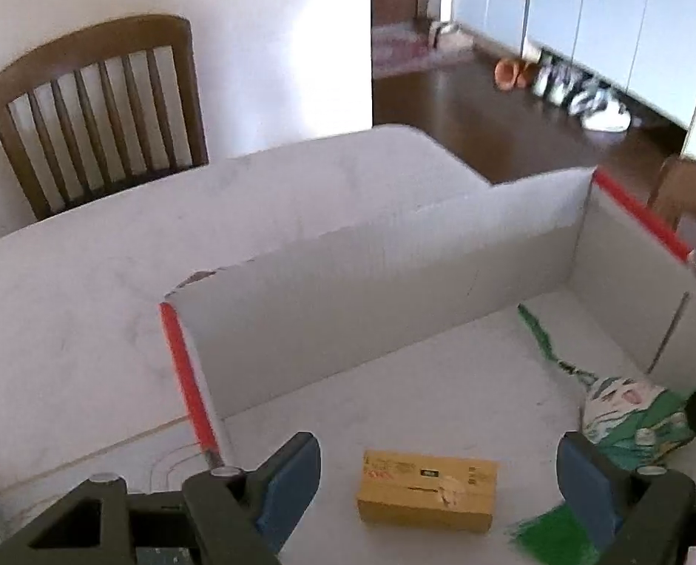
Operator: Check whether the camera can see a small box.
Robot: yes
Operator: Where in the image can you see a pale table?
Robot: (39, 322)
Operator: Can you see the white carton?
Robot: yes
